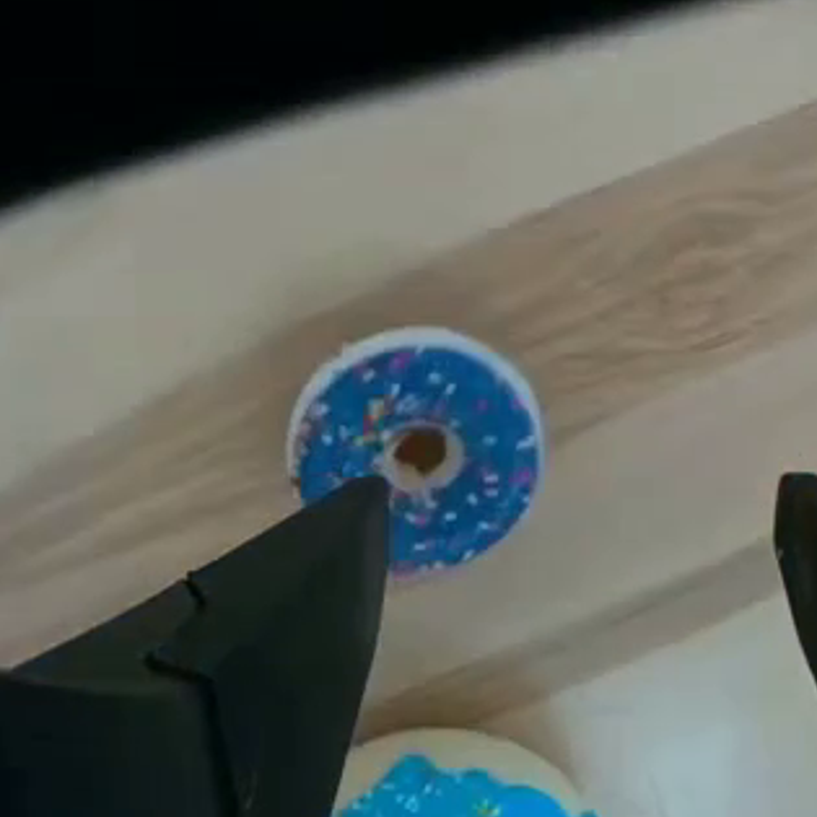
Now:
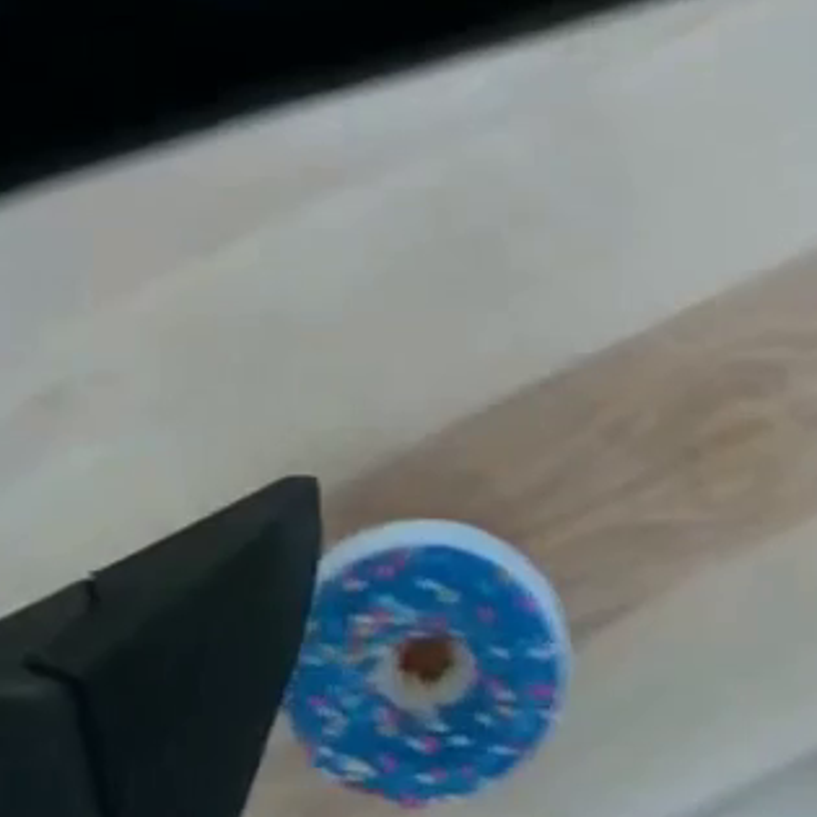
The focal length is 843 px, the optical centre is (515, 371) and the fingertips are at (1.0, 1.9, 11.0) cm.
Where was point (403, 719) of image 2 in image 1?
[401, 497]
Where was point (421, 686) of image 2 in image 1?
[417, 474]
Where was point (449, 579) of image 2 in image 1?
[448, 374]
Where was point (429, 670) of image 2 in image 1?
[423, 465]
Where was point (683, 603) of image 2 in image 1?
[644, 417]
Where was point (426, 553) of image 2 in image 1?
[429, 353]
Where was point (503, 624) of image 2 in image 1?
[492, 415]
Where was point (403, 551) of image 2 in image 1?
[410, 349]
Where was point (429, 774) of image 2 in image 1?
[422, 543]
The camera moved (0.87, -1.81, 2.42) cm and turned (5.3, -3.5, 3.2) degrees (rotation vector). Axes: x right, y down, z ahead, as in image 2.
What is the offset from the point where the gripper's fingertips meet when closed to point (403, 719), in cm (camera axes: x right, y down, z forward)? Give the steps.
Match in image 1: (401, 497)
Lens distortion: small
With the camera's turn undone = (401, 497) rotated by (-5.3, 3.5, -3.2) degrees = (461, 582)
Disparity in y = 582 − 719 = -137 px
Pixels from centre = 582 − 371 = 211 px
Depth = (focal length × move down − pixels from centre × move ahead) / disparity = (843 × (-1.81) − 211 × 2.42) / (-137) = (-1525.83 − 510.62) / (-137) = -2036.45 / (-137) = 14.9 cm
Right of the camera = (x − centre x) × depth / focal length = (403 − 515) × 14.9 / 843 = -2.0 cm
Down from the camera = (y − centre y) × depth / focal length = (719 − 371) × 14.9 / 843 = 6.2 cm
Offset = (right, down, depth) − fingertips = (-2.0, 6.2, 14.9) − (1.0, 1.9, 11.0) = (-3.0, 4.3, 3.9) cm
Between the fingers? no
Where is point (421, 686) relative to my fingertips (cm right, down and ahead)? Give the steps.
Match in image 1: (417, 474)
Lens distortion: small
With the camera's turn undone = (417, 474) rotated by (-5.3, 3.5, -3.2) degrees = (476, 557)
Disparity in y = 557 − 686 = -129 px
Pixels from centre = 557 − 371 = 186 px
Depth = (focal length × move down − pixels from centre × move ahead) / disparity = (843 × (-1.81) − 186 × 2.42) / (-129) = (-1525.83 − 450.12) / (-129) = -1975.95 / (-129) = 15.3 cm
Right of the camera = (x − centre x) × depth / focal length = (421 − 515) × 15.3 / 843 = -1.7 cm
Down from the camera = (y − centre y) × depth / focal length = (686 − 371) × 15.3 / 843 = 5.7 cm
Offset = (right, down, depth) − fingertips = (-1.7, 5.7, 15.3) − (1.0, 1.9, 11.0) = (-2.7, 3.8, 4.3) cm
Between the fingers? no
